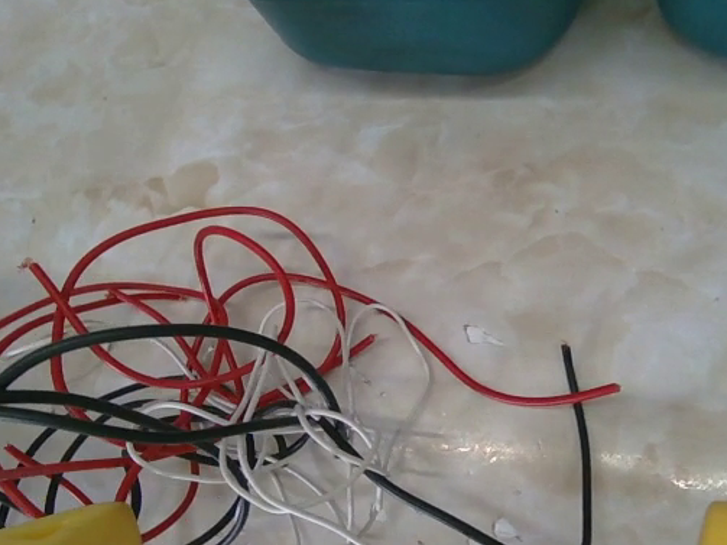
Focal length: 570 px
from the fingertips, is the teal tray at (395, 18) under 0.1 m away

no

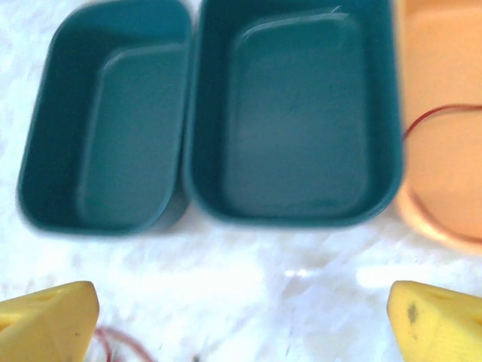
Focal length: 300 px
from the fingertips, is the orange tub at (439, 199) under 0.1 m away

no

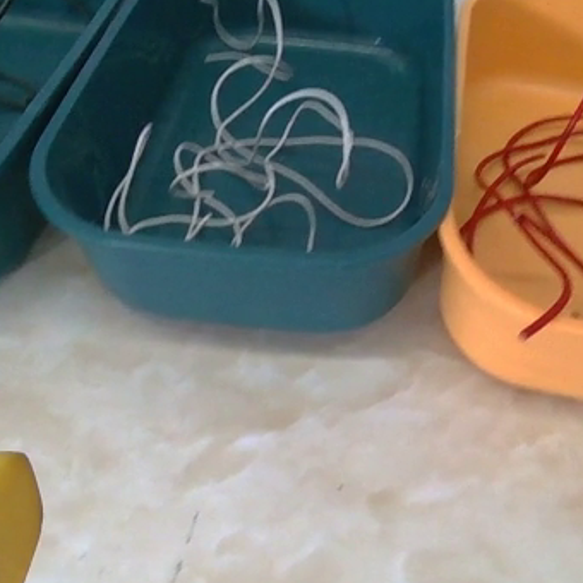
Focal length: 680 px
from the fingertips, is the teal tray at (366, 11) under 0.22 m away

no

